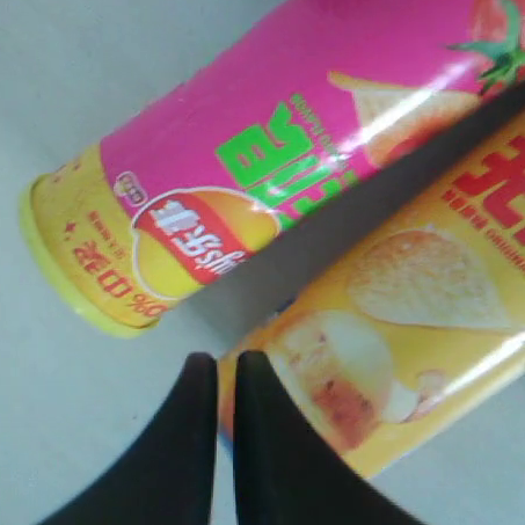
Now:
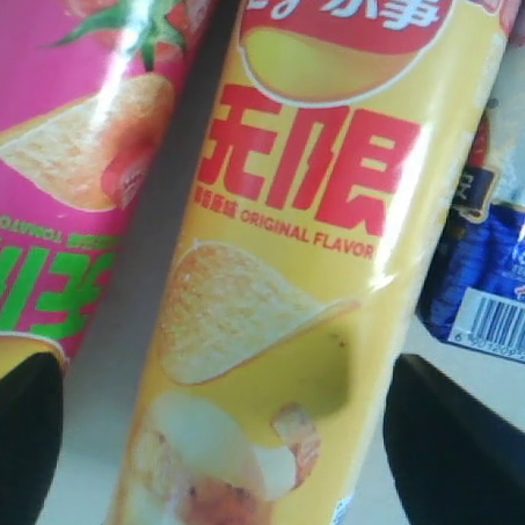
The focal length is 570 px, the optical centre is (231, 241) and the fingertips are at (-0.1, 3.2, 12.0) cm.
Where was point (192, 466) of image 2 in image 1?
[341, 368]
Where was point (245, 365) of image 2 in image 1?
[424, 328]
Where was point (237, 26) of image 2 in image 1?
out of view
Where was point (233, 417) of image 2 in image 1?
[392, 355]
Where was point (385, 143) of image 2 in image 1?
out of view
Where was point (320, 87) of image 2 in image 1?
out of view
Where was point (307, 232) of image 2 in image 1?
out of view
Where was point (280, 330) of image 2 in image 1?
[468, 321]
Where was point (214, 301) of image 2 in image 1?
[425, 275]
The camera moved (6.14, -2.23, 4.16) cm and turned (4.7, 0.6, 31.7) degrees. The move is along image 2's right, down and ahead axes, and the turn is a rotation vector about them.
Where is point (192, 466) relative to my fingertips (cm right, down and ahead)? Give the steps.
Same point in image 1: (341, 368)
Lens distortion: small
Without the rotation = (341, 368) rotated by (-4.7, -0.6, -31.7) degrees = (401, 338)
Parallax in x = 401 - 192 = 209 px
Pixels from centre = 401 - 231 = 170 px
Depth = (focal length * move right - pixels from centre * move ahead) / parallax = (570 * 6.14 - 170 * 4.16) / 209 = (3499.8 - 707.2) / 209 = 2792.6 / 209 = 13.4 cm
Right of the camera = (x - centre x) * depth / focal length = (192 - 231) * 13.4 / 570 = -0.9 cm
Down from the camera = (y - centre y) * depth / focal length = (466 - 241) * 13.4 / 570 = 5.3 cm
From the fingertips = (right, down, depth) - fingertips = (-0.9, 5.3, 13.4) - (-0.1, 3.2, 12.0) = (-0.8, 2.1, 1.4) cm
If I closed now, would that point be between the fingertips? no
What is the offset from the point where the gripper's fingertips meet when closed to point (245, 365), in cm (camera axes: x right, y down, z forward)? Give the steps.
Same point in image 1: (424, 328)
Lens distortion: small
Without the rotation = (424, 328) rotated by (-4.7, -0.6, -31.7) degrees = (449, 260)
Parallax in x = 449 - 245 = 204 px
Pixels from centre = 449 - 231 = 218 px
Depth = (focal length * move right - pixels from centre * move ahead) / parallax = (570 * 6.14 - 218 * 4.16) / 204 = (3499.8 - 906.88) / 204 = 2592.92 / 204 = 12.7 cm
Right of the camera = (x - centre x) * depth / focal length = (245 - 231) * 12.7 / 570 = 0.3 cm
Down from the camera = (y - centre y) * depth / focal length = (365 - 241) * 12.7 / 570 = 2.8 cm
From the fingertips = (right, down, depth) - fingertips = (0.3, 2.8, 12.7) - (-0.1, 3.2, 12.0) = (0.4, -0.4, 0.7) cm
If I closed now, would that point be between the fingertips? maybe
